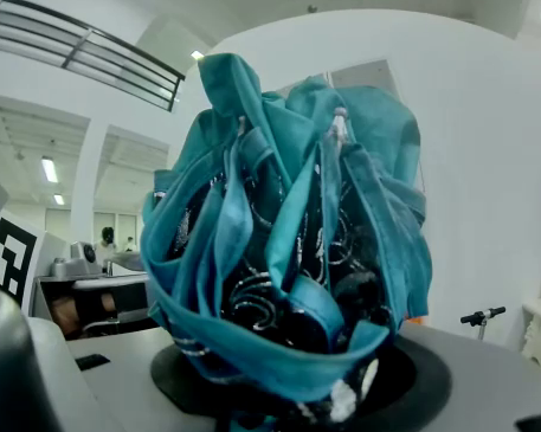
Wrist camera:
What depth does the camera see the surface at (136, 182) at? It's about 334.6 cm away.
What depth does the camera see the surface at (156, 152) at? It's about 253.3 cm away.
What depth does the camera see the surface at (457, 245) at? It's about 42.4 cm away.
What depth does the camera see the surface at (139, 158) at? It's about 267.2 cm away.
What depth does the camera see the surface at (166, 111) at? It's about 226.4 cm away.
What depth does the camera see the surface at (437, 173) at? It's about 46.7 cm away.
